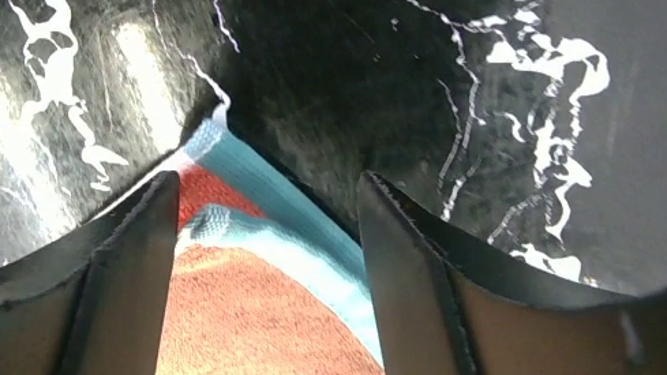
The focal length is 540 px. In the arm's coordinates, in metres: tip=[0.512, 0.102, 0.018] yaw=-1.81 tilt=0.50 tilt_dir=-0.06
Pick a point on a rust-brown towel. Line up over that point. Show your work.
Rust-brown towel: at (257, 362)
Where the gripper would land: (268, 175)
Gap right in the picture: about -0.005 m
Gap up in the picture: about -0.075 m
Picture right, in the arm's axes = (cos(yaw), sin(yaw)) = (cos(-1.81), sin(-1.81)) = (-0.237, -0.972)
Picture up, in the arm's axes = (-sin(yaw), cos(yaw)) = (0.972, -0.237)
Move = gap right * picture right + gap up * picture up = -0.005 * (-0.237, -0.972) + (-0.075) * (0.972, -0.237) = (-0.072, 0.023) m
New position = tip + move = (0.512, 0.102) + (-0.072, 0.023) = (0.440, 0.125) m
Distance to move = sqrt((-0.072)^2 + 0.023^2) = 0.076 m
Already lined up (within 0.02 m)? 0.076 >= 0.02, so no
